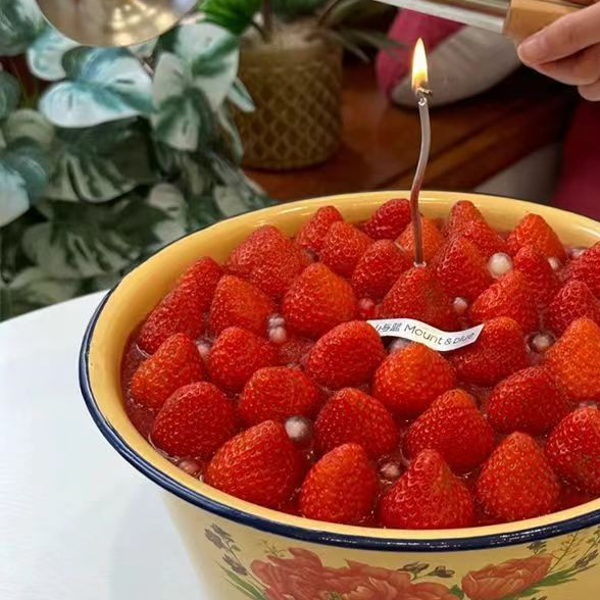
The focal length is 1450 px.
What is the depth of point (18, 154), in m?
0.832
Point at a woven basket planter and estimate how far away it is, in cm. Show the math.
Position in the image: (291, 100)
Opposite edges: (281, 170), (300, 29)
Apparent span = sqrt((300 - 281)^2 + (170 - 29)^2) = 142 px
True span ≈ 10.8 cm
Distance = focal length * true span / apparent span = 1450 * 10.8 / 142 = 110.3 cm
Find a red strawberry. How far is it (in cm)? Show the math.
Position in the image: (257, 466)
Opposite edges: (204, 471), (302, 461)
Apparent span = sqrt((302 - 204)^2 + (471 - 461)^2) = 99 px
True span ≈ 3.4 cm
Distance = focal length * true span / apparent span = 1450 * 3.4 / 99 = 49.8 cm
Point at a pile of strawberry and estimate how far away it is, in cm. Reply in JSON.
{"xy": [413, 404], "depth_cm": 53.6}
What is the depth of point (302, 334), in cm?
58.5
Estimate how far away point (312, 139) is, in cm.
112.5
